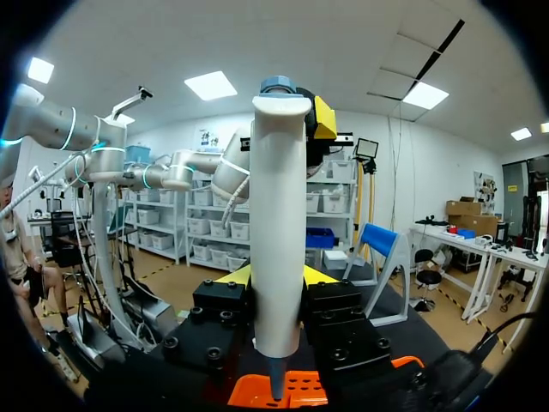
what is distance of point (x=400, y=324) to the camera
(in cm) about 33 cm
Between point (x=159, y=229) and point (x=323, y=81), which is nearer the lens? point (x=323, y=81)
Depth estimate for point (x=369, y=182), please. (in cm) about 253 cm
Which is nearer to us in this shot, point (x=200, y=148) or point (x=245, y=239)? point (x=245, y=239)
